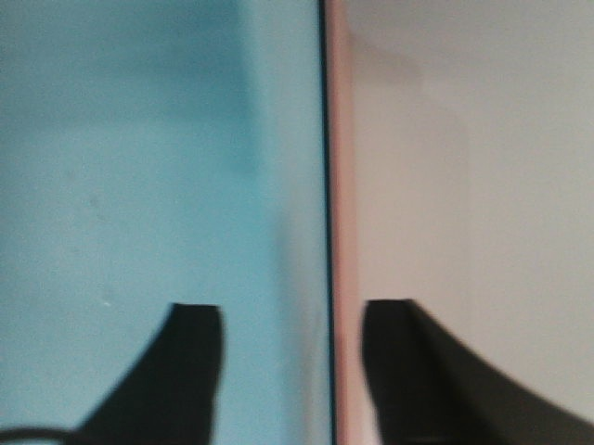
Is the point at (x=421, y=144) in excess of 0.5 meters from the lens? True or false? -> false
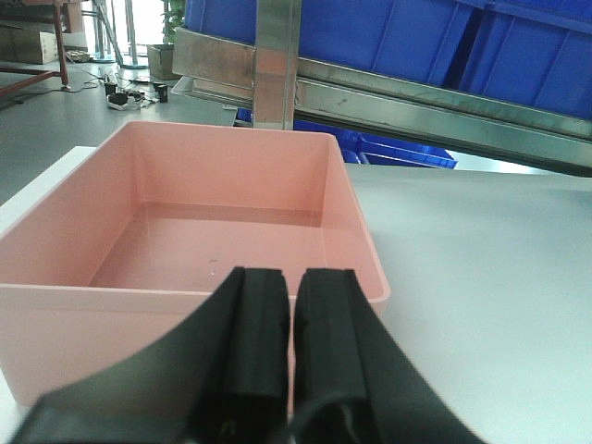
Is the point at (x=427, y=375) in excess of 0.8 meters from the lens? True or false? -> false
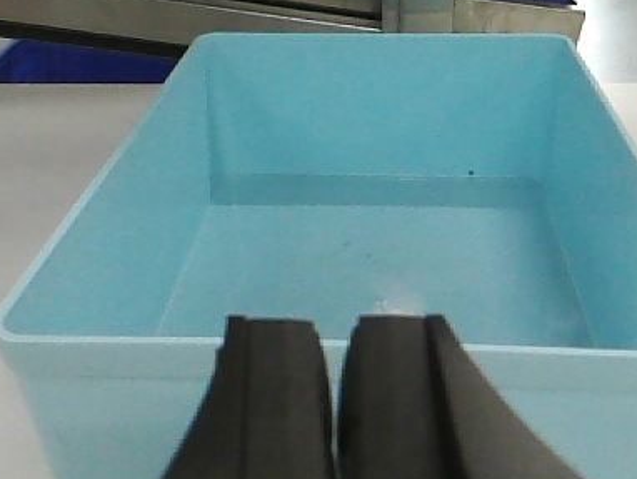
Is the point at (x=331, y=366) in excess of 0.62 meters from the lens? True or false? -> false
